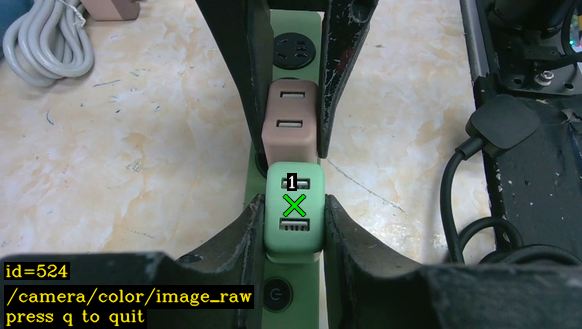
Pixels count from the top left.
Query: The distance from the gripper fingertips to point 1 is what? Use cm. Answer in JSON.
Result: {"result_cm": 2.5}
